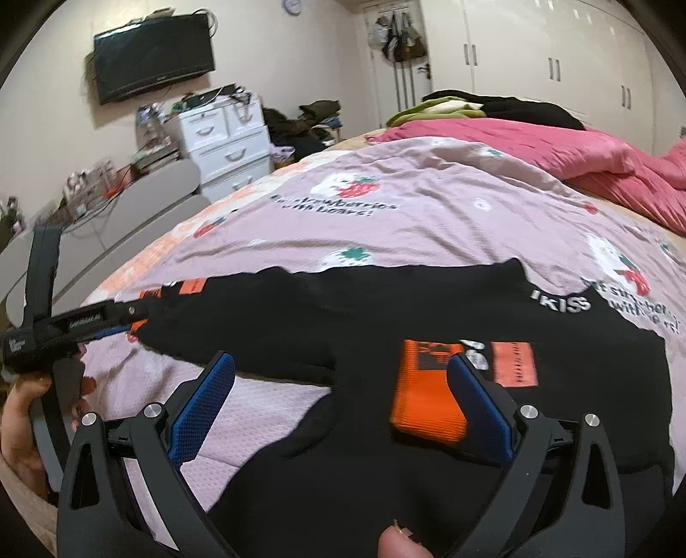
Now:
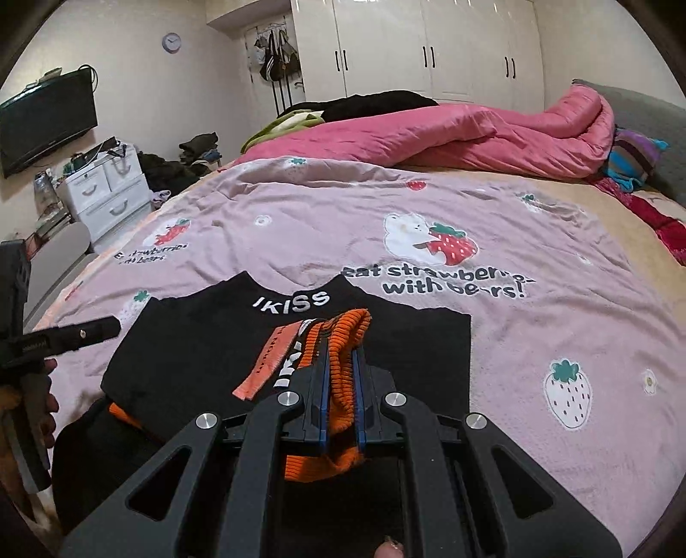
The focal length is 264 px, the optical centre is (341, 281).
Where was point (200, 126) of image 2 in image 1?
[319, 92]
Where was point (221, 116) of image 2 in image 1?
[339, 86]
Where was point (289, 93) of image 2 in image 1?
[411, 76]
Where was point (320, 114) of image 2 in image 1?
[478, 107]
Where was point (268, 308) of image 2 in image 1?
[546, 303]
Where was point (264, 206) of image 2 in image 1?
[473, 189]
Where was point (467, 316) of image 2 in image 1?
[664, 340]
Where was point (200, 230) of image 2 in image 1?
[403, 194]
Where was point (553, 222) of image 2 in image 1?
[681, 275]
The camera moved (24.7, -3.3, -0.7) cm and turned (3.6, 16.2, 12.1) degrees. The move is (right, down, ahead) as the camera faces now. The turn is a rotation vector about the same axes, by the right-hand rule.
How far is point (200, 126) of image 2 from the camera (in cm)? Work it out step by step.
In image 1: (319, 92)
Lens distortion: too large to triangulate
Depth by eye ~ 202.9 cm
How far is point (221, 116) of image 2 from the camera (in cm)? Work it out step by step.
In image 1: (339, 86)
Lens distortion: too large to triangulate
Depth by eye ~ 228.5 cm
